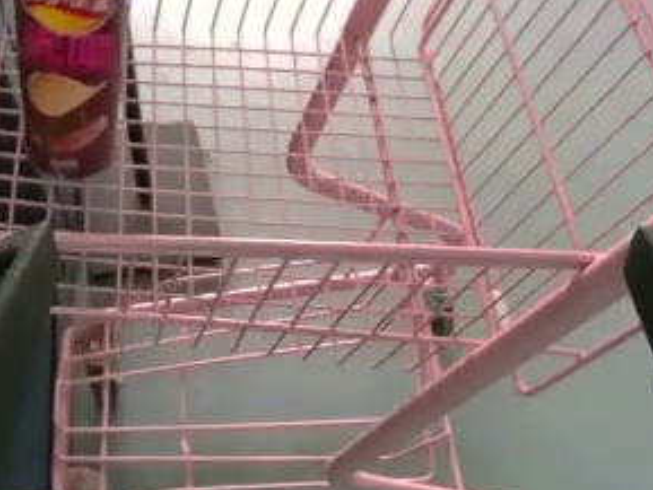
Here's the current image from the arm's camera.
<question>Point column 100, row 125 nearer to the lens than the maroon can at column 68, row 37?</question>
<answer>No</answer>
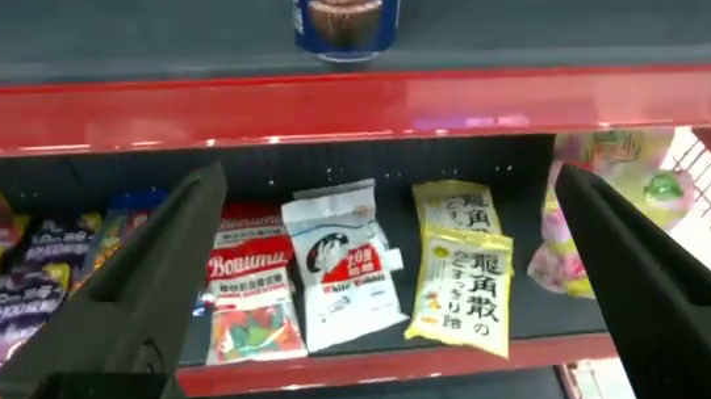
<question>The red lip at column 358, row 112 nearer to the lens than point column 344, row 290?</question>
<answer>Yes</answer>
